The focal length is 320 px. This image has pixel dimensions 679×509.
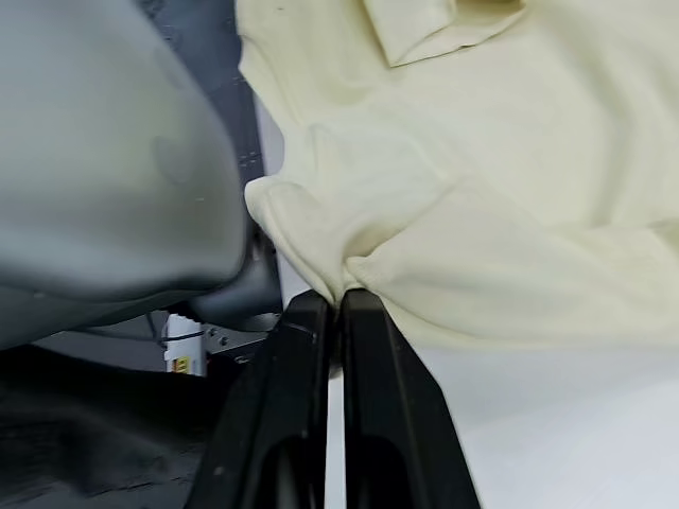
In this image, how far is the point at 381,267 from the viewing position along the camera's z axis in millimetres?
104

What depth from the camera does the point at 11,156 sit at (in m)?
0.115

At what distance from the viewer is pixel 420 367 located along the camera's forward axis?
64 millimetres

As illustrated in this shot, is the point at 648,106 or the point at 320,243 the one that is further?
the point at 648,106

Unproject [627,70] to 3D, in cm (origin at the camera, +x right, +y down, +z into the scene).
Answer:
(16.8, -11.8, 18.4)

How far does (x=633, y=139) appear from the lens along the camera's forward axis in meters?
0.173

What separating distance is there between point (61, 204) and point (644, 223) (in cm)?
25.9

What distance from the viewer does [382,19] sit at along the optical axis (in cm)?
20.5

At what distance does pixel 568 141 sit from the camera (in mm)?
184

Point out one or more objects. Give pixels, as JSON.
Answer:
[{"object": "T-shirt", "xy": [509, 180]}]

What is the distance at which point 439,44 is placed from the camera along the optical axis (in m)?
0.206

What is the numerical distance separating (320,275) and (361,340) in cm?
2.7

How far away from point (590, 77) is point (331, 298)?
0.733ft

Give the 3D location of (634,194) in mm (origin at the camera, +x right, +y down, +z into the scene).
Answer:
(151, -40, 163)

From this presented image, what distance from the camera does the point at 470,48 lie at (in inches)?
8.20

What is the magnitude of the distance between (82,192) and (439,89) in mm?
201

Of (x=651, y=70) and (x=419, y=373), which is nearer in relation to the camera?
(x=419, y=373)

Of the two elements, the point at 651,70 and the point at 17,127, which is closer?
the point at 17,127
